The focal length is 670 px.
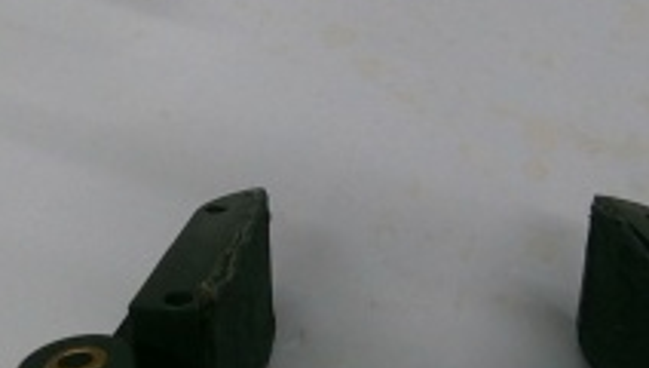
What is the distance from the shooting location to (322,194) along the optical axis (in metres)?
0.121

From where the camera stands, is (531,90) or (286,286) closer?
(286,286)

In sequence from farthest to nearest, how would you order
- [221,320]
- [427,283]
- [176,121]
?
[176,121], [427,283], [221,320]

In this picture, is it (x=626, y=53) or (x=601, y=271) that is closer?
(x=601, y=271)

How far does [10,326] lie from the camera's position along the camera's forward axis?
10.9 cm

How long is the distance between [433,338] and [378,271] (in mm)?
15

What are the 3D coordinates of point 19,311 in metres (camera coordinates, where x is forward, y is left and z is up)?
(0.111, 0.049, -0.021)

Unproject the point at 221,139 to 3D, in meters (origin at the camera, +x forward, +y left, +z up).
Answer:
(0.128, 0.019, 0.008)

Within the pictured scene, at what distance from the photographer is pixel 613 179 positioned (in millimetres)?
121

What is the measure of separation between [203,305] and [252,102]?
0.072 meters

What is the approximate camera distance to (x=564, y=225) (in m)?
0.116

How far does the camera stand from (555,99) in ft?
0.433

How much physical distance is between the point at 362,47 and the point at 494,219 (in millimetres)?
47

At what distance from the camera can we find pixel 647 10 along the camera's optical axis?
145 millimetres

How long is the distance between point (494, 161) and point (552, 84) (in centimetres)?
2.4

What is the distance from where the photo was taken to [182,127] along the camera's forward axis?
0.428ft

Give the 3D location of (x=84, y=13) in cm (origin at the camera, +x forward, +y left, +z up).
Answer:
(14.8, 5.1, 3.6)

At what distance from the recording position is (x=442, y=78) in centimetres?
13.6

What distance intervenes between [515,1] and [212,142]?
7.4 cm

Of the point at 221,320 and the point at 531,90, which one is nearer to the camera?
the point at 221,320

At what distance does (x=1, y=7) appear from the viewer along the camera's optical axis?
149mm

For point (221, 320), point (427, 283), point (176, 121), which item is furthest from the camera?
point (176, 121)
